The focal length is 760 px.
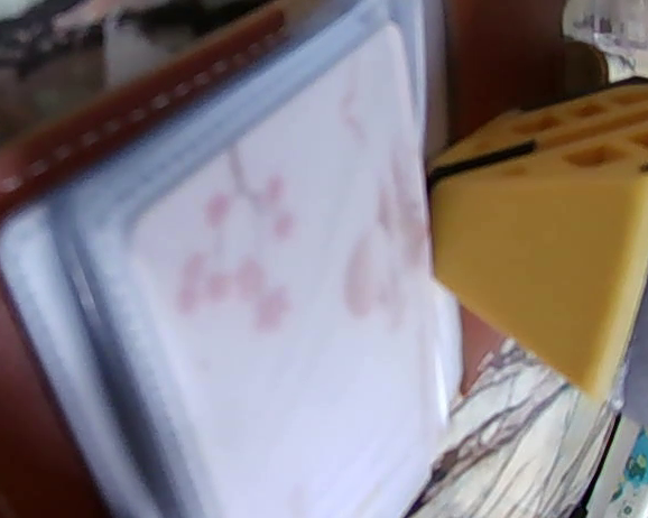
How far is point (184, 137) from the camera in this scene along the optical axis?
0.229 feet

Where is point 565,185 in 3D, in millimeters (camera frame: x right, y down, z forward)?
(37, -10, 107)

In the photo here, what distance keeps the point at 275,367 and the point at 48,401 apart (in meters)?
0.027

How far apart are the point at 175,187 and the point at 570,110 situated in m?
0.092

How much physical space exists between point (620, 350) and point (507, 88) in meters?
0.059

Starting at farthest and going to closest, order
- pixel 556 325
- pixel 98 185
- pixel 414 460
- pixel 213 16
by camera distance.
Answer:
1. pixel 414 460
2. pixel 556 325
3. pixel 213 16
4. pixel 98 185

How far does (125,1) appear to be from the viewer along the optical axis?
0.075m

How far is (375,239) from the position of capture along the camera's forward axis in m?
0.101

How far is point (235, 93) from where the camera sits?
7.5 centimetres

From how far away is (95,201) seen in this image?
63 mm

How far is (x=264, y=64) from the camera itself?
0.266 ft

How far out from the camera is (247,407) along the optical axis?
84 mm

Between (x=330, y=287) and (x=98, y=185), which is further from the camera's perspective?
(x=330, y=287)

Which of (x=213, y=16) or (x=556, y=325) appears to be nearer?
(x=213, y=16)

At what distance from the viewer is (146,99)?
72mm

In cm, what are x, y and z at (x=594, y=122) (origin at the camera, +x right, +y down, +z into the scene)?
(5.0, -2.3, 12.5)

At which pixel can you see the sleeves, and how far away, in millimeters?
(72, 286), 66 millimeters

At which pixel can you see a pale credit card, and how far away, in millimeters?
(296, 310), 88 millimeters

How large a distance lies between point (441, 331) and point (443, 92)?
41 millimetres
